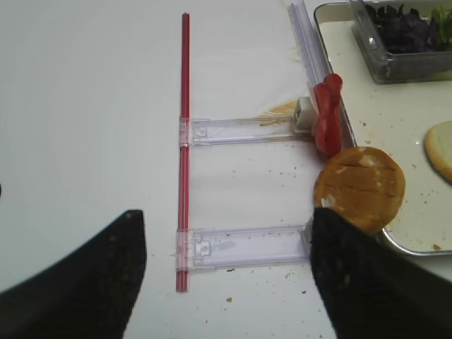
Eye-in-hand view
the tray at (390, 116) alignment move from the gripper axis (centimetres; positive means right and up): 20, -4
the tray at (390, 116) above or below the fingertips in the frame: above
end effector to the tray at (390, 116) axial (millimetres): 297
